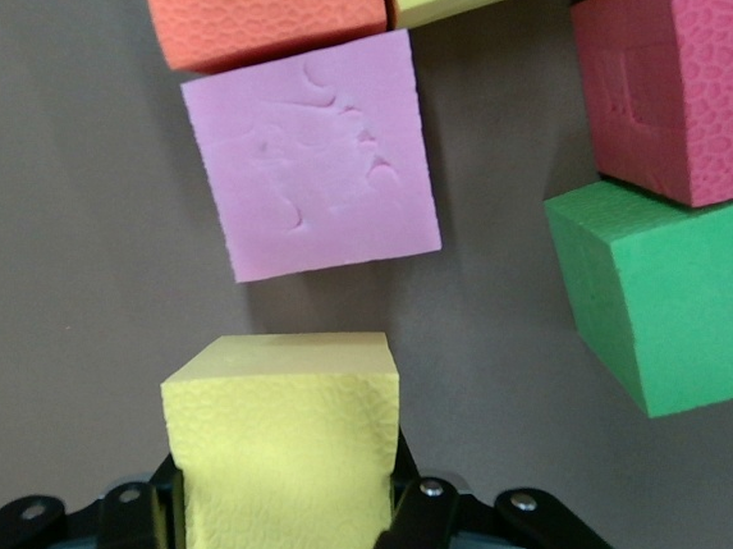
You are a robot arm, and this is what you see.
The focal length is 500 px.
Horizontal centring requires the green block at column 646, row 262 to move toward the left.
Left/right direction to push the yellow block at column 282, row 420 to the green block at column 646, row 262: right.
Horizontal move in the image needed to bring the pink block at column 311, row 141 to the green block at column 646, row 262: right.
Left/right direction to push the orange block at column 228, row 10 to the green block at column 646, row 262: right.
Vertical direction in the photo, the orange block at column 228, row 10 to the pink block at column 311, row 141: down.
